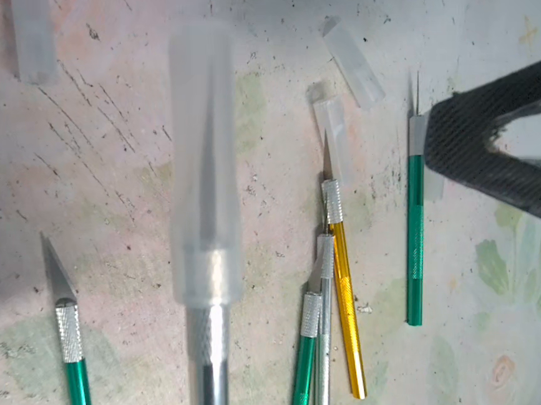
Prompt: What depth does the camera see the spot at (140, 299) at?
A) 6.2 inches
B) 3.3 inches
Response: A

Prompt: What's the as-the-crow-flies distance from the spot at (3, 6) to the spot at (381, 141)?
A) 0.8 inches
B) 3.5 inches
C) 1.7 inches
D) 7.2 inches
Response: D

Prompt: If I'm looking through this camera, how far away is the spot at (167, 403)?
A) 6.4 inches
B) 4.0 inches
Response: A

Prompt: Tell me the distance between the camera and the spot at (458, 229).
A) 52.2 inches
B) 112.0 inches
C) 24.3 inches
D) 11.3 inches
Response: D

Prompt: depth from camera for the spot at (3, 6)
A) 3.2 inches
B) 5.3 inches
Response: B

Prompt: Please compare the spot at (90, 109) and the spot at (381, 141) and say which is nearer to the camera.
A) the spot at (381, 141)
B) the spot at (90, 109)
Response: B

Prompt: how far the spot at (458, 229) from the spot at (90, 109)
A) 15.1 inches
B) 9.2 inches
C) 5.6 inches
D) 24.6 inches
Response: B

Prompt: Depth to the spot at (350, 384), please.
A) 9.0 inches
B) 18.7 inches
Response: A

